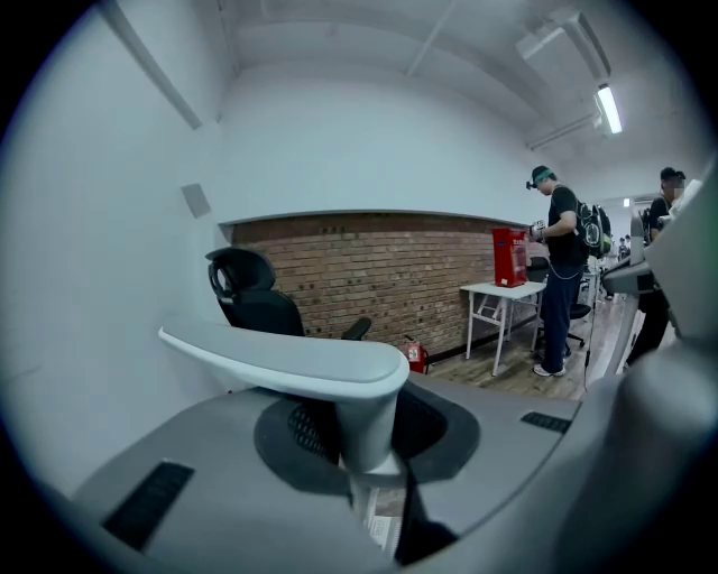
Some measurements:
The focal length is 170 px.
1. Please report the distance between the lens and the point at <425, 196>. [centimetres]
Estimated at 121.3 cm.
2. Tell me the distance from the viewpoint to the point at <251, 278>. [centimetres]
Looks like 49.4 cm.
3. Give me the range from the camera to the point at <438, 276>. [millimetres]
That's 1479 mm.
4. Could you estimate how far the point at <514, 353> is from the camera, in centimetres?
Estimated at 140.0 cm.
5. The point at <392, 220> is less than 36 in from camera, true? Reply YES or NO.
NO.
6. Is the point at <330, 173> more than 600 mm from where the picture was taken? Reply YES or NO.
YES.
